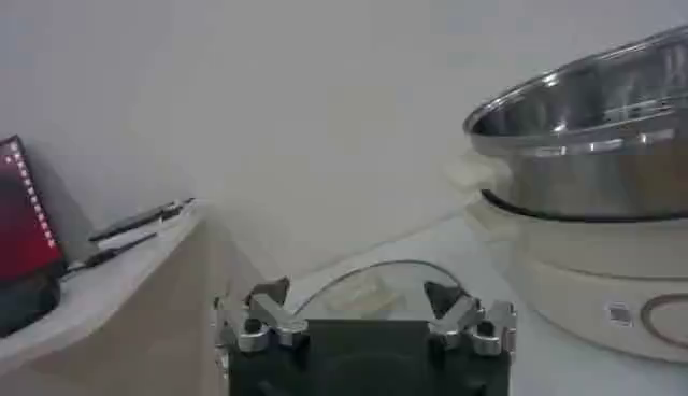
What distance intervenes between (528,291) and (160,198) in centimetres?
62.8

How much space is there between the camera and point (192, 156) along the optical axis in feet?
2.134

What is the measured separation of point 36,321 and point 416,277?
19.86 inches

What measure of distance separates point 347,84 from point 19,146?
23.04 inches

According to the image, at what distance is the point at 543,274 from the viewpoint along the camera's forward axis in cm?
33.9

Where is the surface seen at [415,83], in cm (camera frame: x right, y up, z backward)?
(12.7, 19.8, -61.1)

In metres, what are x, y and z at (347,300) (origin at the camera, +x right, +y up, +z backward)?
(0.008, -0.140, -0.485)

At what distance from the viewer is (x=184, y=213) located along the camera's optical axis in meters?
0.612

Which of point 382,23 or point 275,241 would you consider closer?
point 382,23

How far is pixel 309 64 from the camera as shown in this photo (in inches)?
23.64

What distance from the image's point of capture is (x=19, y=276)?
0.611 meters

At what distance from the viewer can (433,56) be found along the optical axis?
597 millimetres

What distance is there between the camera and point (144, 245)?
553 mm

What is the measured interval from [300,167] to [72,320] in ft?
1.307

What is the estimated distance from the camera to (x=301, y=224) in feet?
2.272

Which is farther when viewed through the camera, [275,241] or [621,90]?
[275,241]

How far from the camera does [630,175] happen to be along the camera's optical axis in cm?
23.1

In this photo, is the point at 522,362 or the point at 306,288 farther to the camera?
the point at 306,288

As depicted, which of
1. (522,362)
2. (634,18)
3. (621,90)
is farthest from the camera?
(634,18)

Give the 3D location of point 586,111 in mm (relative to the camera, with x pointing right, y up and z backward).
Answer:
(305, 108, -439)

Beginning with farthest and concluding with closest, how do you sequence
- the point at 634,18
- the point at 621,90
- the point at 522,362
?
the point at 634,18 > the point at 621,90 > the point at 522,362

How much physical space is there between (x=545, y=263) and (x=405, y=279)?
0.259 metres

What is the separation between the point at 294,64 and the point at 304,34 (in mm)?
49
